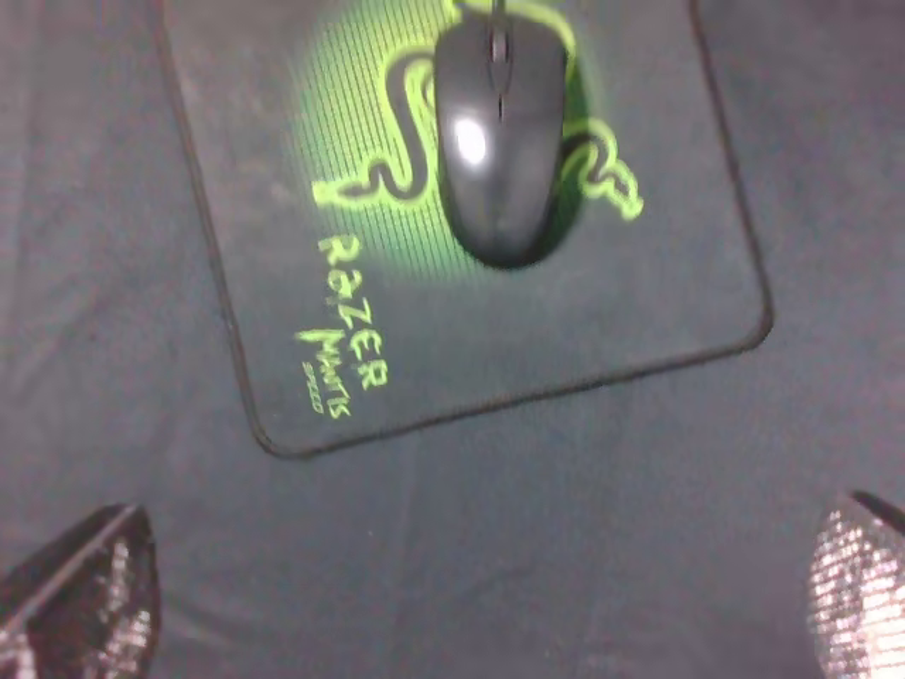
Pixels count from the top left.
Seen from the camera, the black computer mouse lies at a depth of 37 cm.
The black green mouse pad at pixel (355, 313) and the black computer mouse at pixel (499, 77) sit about 12 cm from each other.
